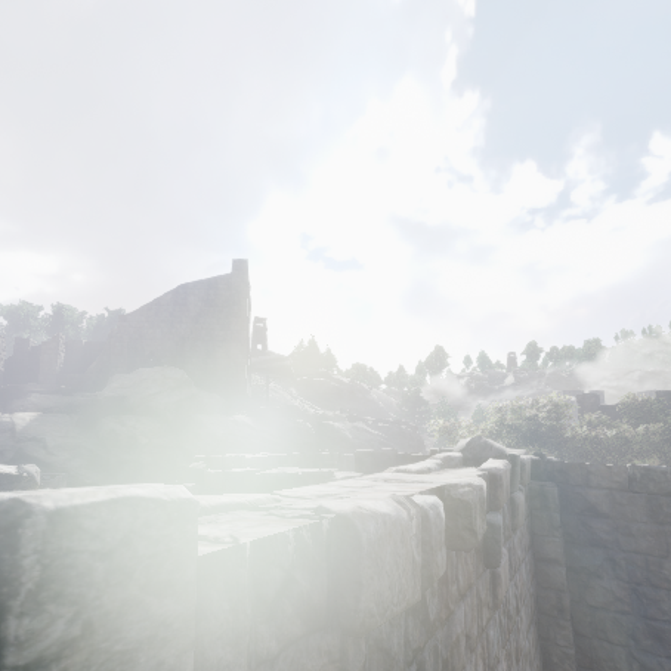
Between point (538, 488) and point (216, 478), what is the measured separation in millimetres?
6339

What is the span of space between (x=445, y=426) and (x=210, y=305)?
20812mm

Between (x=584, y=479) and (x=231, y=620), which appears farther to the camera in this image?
(x=584, y=479)

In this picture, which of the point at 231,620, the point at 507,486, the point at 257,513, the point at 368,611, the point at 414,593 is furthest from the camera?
the point at 507,486

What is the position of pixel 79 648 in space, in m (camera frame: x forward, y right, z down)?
(0.62, -0.38, 0.47)

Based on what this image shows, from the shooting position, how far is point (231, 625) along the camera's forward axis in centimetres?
98

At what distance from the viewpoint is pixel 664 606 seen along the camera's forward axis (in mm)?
6334

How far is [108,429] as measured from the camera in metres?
26.8

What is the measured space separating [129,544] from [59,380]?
40420 mm

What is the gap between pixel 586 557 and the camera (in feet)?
22.4

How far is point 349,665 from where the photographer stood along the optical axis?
4.84 ft

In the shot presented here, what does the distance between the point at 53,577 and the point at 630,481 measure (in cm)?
772

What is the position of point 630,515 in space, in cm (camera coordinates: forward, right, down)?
(670, 400, 252)

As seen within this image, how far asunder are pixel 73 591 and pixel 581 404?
43188 mm

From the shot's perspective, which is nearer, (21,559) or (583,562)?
(21,559)

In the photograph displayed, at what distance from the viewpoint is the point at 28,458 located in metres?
24.6

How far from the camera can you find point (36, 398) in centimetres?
3110

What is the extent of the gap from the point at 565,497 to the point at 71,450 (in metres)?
27.2

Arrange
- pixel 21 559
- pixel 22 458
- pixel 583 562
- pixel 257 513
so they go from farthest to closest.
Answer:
pixel 22 458
pixel 583 562
pixel 257 513
pixel 21 559

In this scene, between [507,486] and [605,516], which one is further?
[605,516]

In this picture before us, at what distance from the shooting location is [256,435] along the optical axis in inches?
1197

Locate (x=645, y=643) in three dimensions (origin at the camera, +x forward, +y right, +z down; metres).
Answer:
(6.32, 4.08, 4.14)

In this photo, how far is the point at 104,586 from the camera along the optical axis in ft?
2.21
